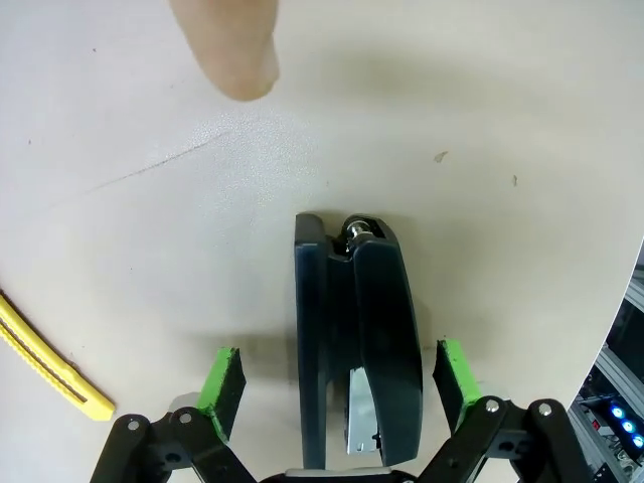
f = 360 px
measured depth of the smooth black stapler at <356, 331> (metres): 0.123
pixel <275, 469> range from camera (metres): 0.188
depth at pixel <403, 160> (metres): 0.128
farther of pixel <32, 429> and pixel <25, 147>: pixel <32, 429>
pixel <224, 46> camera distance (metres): 0.113
